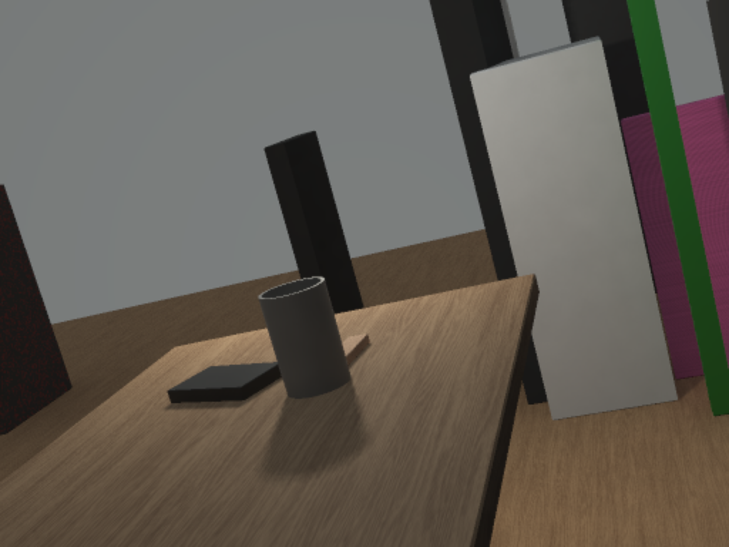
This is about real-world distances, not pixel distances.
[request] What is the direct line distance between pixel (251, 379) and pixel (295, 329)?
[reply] 12.4 cm
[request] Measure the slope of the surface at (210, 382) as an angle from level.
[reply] 1°
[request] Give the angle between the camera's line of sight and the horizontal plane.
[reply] 11°
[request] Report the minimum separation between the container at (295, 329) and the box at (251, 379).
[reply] 4.6 cm
